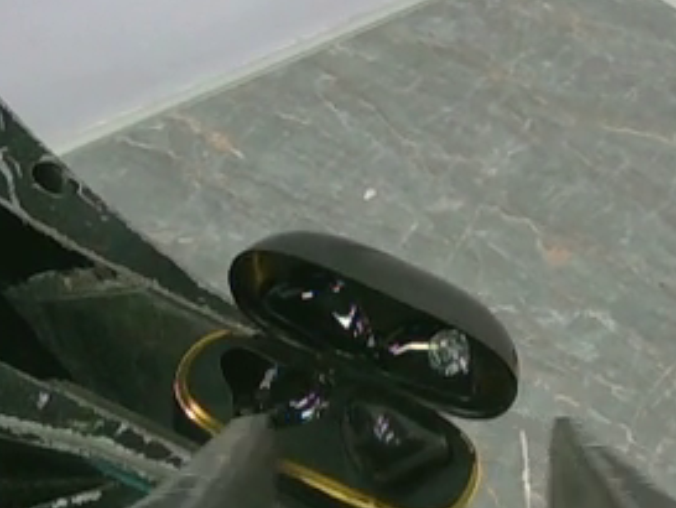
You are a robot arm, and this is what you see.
more remote of the case at (355, 422) and the surface at (18, 65): surface at (18, 65)
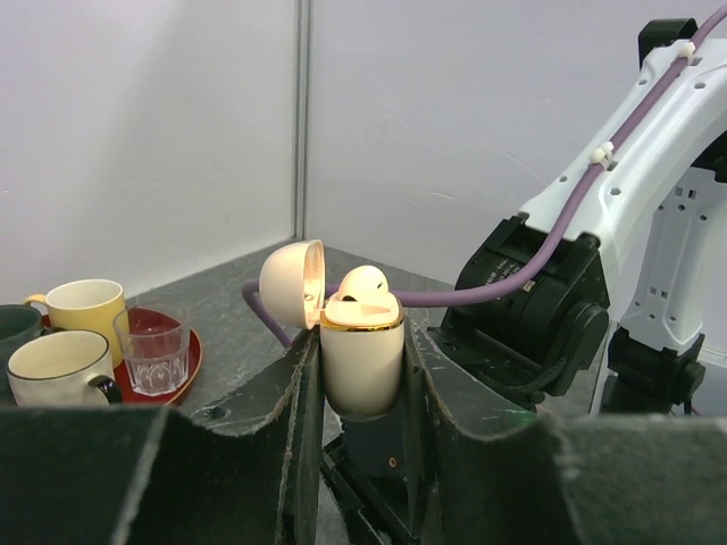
more remote of the cream-white charging case at (361, 361) and the surface at (631, 363): surface at (631, 363)
